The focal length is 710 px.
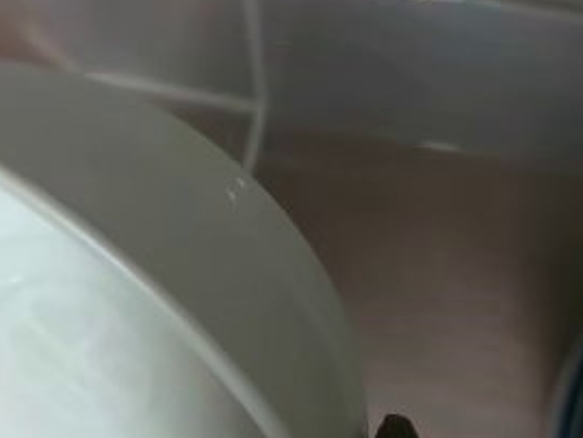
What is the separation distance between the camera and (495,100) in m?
0.24

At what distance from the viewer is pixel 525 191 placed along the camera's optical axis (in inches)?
9.13

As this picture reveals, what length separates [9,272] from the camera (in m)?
0.12

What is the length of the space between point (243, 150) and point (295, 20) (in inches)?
2.03

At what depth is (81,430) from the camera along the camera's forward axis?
4.91 inches

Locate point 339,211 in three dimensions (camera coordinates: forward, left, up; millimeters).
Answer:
(237, -17, 3)

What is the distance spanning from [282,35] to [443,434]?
0.15 metres

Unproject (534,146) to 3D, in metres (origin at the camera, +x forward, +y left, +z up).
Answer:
(0.234, -0.083, 0.025)

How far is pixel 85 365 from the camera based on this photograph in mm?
120

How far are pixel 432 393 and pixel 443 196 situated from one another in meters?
0.07

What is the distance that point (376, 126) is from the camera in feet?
0.79

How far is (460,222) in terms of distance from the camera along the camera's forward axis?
0.23 meters

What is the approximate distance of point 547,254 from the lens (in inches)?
8.96

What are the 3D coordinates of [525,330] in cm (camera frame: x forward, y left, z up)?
(22.4, -7.7, -3.6)

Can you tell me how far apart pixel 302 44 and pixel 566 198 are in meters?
0.11

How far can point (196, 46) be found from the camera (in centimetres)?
25.4

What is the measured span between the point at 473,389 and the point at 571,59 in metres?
0.12
